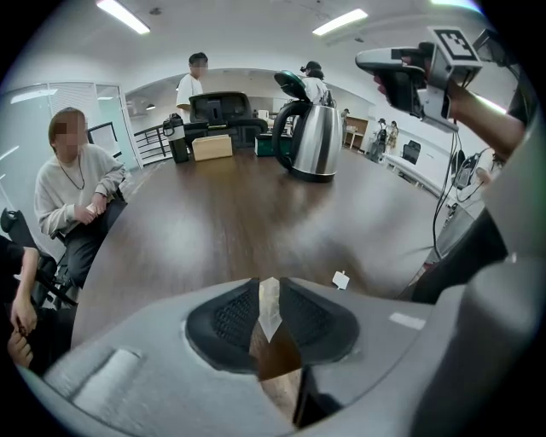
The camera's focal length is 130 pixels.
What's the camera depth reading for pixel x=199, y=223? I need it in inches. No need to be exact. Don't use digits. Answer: Nine inches
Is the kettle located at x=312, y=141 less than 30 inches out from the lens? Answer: Yes
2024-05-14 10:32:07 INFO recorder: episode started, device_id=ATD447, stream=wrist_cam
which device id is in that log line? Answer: The device id in the log line is ATD447.
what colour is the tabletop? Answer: Dark brown
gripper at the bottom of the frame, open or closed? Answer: Open, with a gap between the fingers
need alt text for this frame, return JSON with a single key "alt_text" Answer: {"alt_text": "Fisheye gripper-camera view across a table in a bright indoor room, with several people around"}
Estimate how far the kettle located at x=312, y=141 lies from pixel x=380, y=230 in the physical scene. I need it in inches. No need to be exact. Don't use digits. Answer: Ten inches
